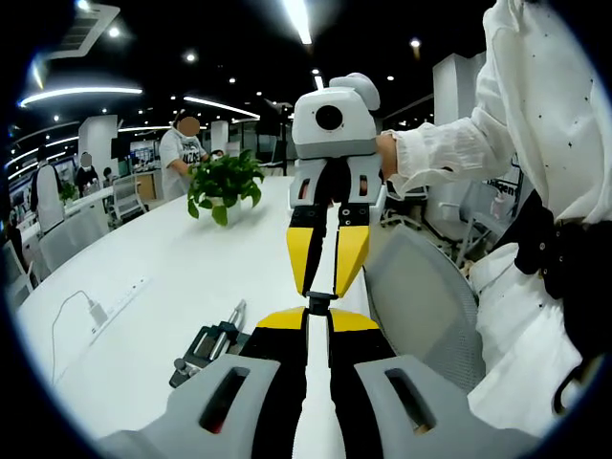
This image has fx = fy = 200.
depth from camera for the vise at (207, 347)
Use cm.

Close to 25.1cm.

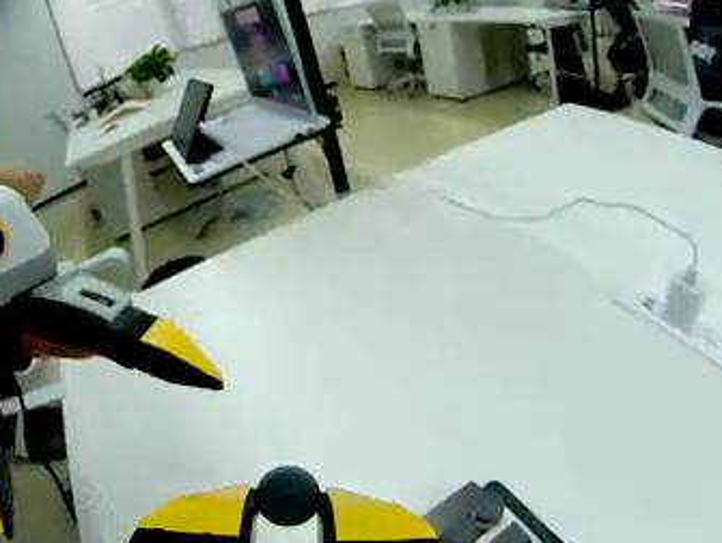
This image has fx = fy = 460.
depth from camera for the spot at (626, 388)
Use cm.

Close to 36.0cm.

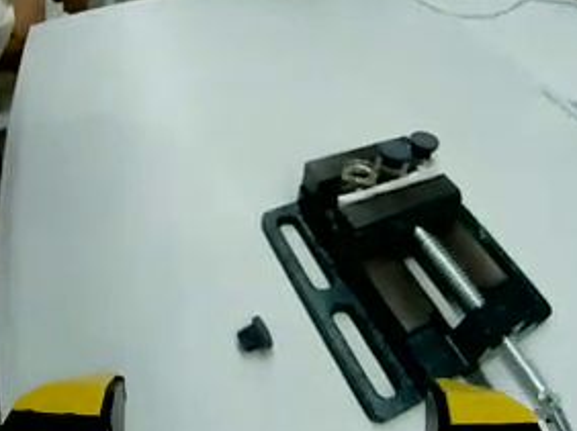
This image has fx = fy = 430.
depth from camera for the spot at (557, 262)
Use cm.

Close to 26.9cm.

